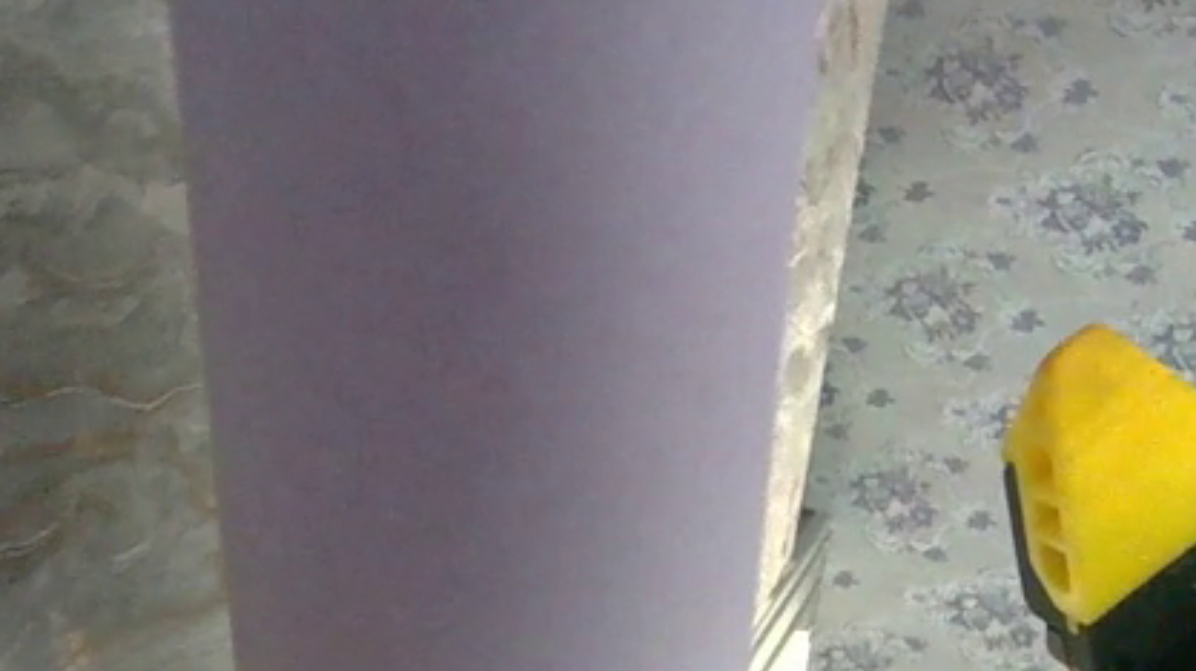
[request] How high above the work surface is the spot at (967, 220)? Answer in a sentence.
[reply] Its height is 3.9 cm.
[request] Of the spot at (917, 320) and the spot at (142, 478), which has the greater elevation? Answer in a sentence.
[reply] It's the spot at (917, 320).
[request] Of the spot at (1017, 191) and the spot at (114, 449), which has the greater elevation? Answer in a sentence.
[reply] The spot at (1017, 191) is higher.
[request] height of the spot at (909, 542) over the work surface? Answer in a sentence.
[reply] It's 4.4 cm up.
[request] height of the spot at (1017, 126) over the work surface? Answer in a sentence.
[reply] It's 5.3 cm up.
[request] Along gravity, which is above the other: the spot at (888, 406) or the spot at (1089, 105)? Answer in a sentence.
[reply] It's the spot at (1089, 105).
